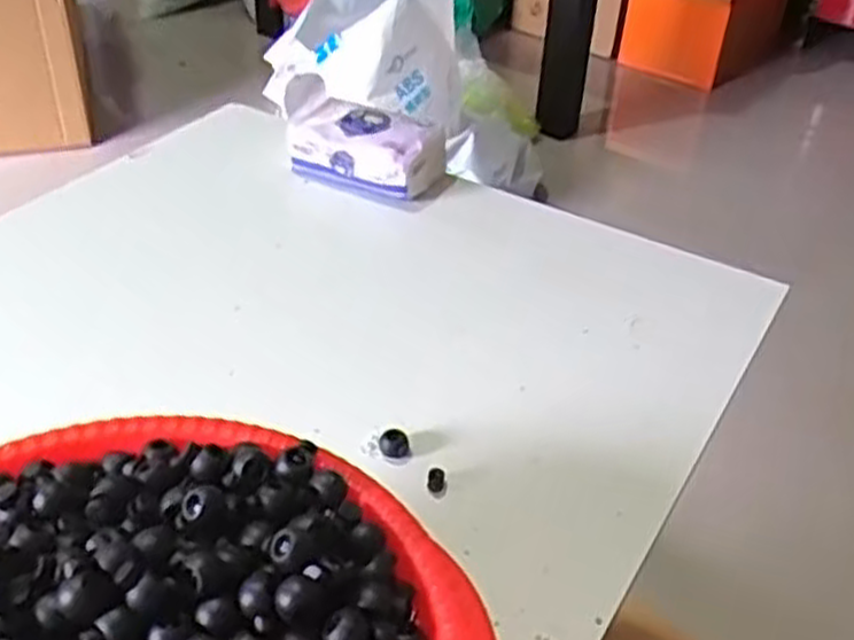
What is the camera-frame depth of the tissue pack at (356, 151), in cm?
71.7
